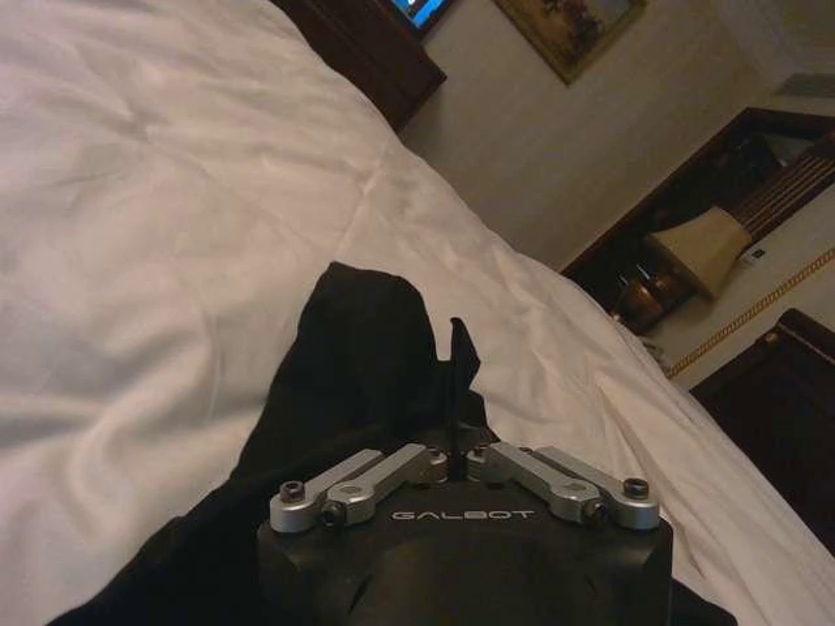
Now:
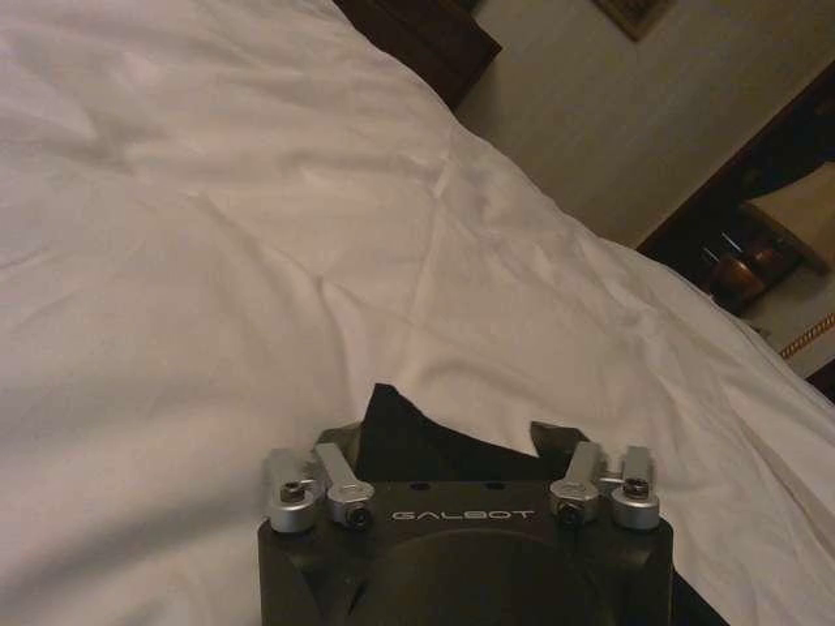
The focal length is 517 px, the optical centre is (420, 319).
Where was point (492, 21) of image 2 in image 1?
[440, 52]
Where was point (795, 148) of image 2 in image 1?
[697, 193]
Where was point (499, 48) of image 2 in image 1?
[444, 77]
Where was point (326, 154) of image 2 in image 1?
[279, 149]
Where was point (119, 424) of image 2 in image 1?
[167, 263]
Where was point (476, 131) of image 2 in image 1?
[420, 151]
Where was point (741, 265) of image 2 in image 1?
[643, 289]
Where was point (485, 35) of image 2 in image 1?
[433, 64]
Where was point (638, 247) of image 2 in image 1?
[562, 270]
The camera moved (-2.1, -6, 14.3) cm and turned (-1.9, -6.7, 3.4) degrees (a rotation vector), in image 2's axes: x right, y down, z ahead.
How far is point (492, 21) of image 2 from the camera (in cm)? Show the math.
Match in image 1: (440, 52)
Lens distortion: small
Corrected for the turn = (440, 52) rotated by (1.9, 6.7, -3.4) degrees = (485, 25)
Disparity in x = 485 - 492 = -7 px, too small to triangulate
Depth ~ 289.5 cm
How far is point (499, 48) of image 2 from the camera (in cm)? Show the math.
Match in image 1: (444, 77)
Lens distortion: small
Corrected for the turn = (444, 77) rotated by (1.9, 6.7, -3.4) degrees = (491, 50)
Disparity in x = 491 - 499 = -8 px, too small to triangulate
Depth ~ 254.2 cm
